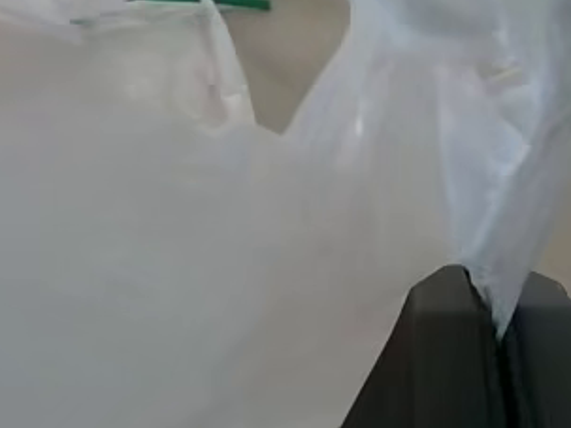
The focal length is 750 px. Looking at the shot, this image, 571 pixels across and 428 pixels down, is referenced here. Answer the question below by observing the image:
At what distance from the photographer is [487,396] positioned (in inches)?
2.56

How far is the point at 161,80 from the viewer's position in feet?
0.737

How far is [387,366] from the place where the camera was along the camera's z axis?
0.232 ft

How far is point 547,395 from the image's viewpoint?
64 mm

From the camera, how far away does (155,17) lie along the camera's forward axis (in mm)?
258

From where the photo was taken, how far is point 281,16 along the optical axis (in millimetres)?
255

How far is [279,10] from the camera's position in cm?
25.8

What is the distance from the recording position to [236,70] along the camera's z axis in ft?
0.750
